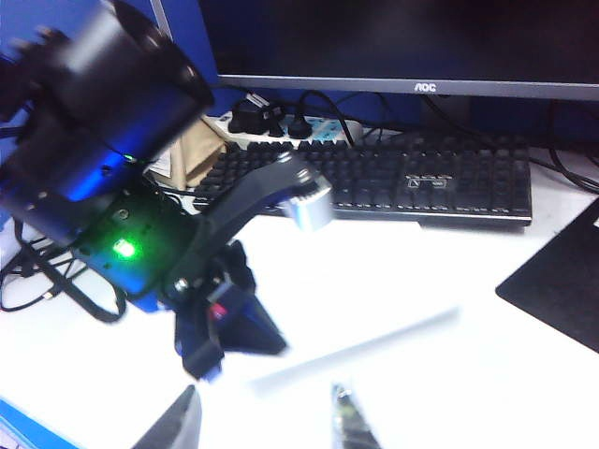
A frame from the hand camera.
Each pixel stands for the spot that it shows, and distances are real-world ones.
est. distance the spot at pixel (128, 256) to the spot at pixel (479, 369) - 29.1 cm.
3D dist the spot at pixel (481, 406) to the spot at pixel (526, 101) - 42.5 cm.
depth order the spot at pixel (276, 305) vs the spot at pixel (481, 406) - farther - The spot at pixel (276, 305).
3D dist the spot at pixel (118, 414) to the spot at pixel (580, 196) - 54.5 cm.
the spot at pixel (118, 414) z-depth - 37.5 cm.
depth of the spot at pixel (526, 101) - 57.6 cm.
depth to the spot at pixel (479, 369) - 35.5 cm.
